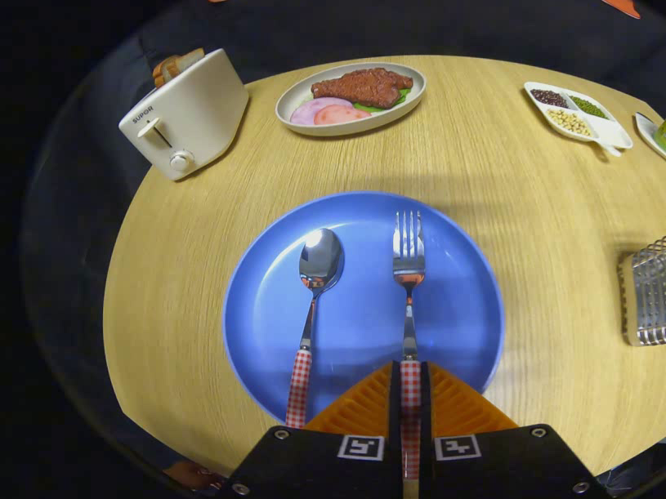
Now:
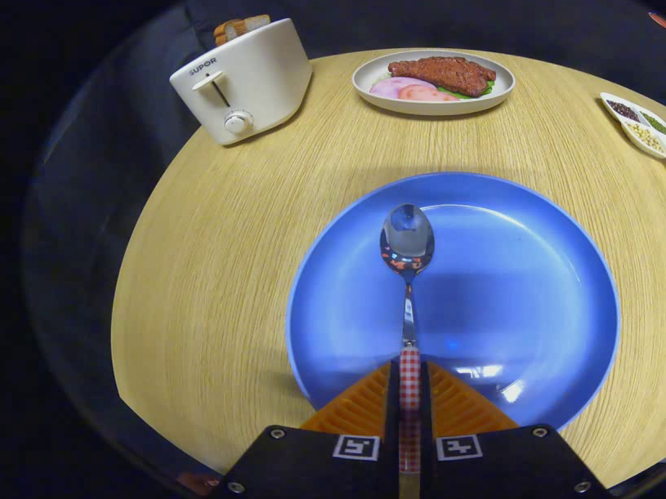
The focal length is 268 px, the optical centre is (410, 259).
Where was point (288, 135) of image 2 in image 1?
[225, 167]
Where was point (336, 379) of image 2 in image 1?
[274, 378]
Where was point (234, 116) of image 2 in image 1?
[177, 155]
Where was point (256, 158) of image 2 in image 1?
[200, 191]
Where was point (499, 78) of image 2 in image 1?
[416, 84]
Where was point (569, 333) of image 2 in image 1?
[463, 328]
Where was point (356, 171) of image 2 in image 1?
[276, 197]
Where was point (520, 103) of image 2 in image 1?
[435, 106]
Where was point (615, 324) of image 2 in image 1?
[500, 320]
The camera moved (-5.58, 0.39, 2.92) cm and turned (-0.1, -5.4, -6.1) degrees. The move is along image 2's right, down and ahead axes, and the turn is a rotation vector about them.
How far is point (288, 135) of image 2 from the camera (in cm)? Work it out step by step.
In image 1: (225, 167)
Lens distortion: too large to triangulate
Depth by eye ~ 25.9 cm
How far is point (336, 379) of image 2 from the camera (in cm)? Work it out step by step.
In image 1: (274, 378)
Lens distortion: too large to triangulate
Depth by eye ~ 14.6 cm
